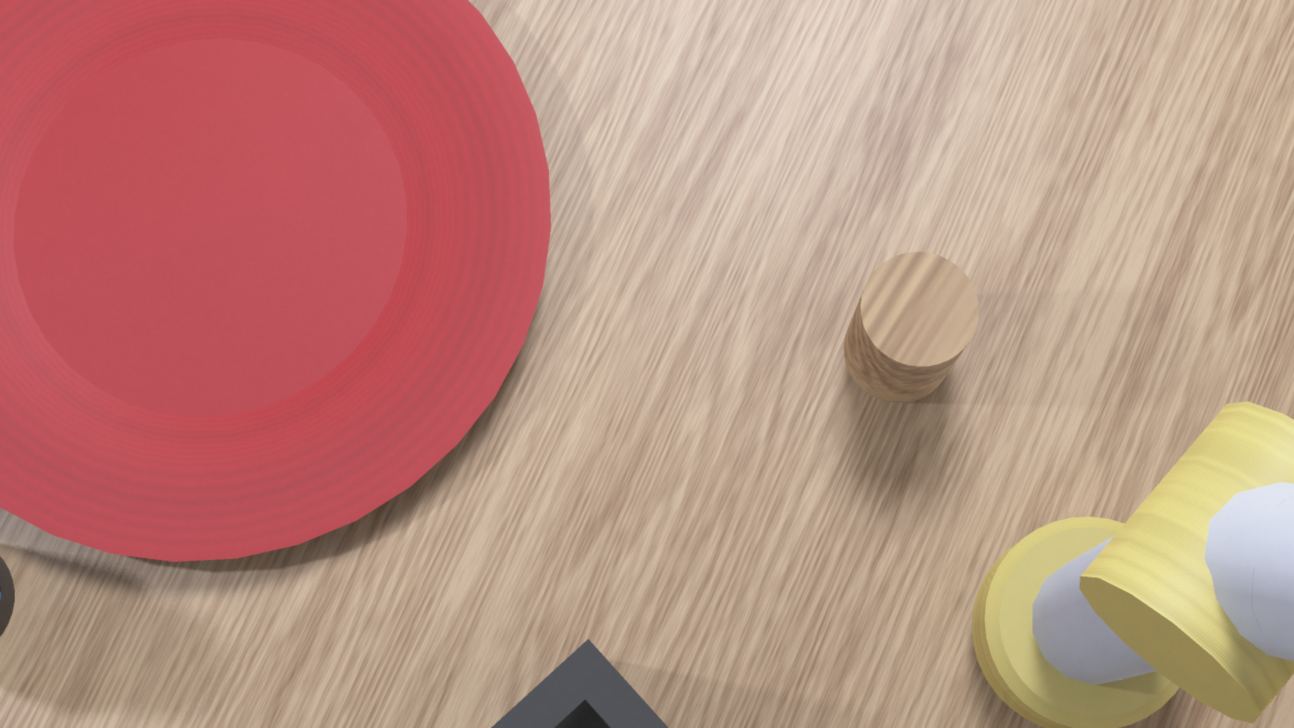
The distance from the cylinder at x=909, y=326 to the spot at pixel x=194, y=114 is 26.6 centimeters.
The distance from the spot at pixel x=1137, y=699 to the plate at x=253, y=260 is 33.1 centimeters.
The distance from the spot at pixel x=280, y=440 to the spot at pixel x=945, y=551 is 22.9 centimeters.
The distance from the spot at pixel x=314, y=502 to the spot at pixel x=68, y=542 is 8.7 centimeters.
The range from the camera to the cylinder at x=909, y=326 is 63.9 centimeters.
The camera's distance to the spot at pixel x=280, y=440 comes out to 68.3 centimeters.
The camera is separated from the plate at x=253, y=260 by 70.1 centimeters.
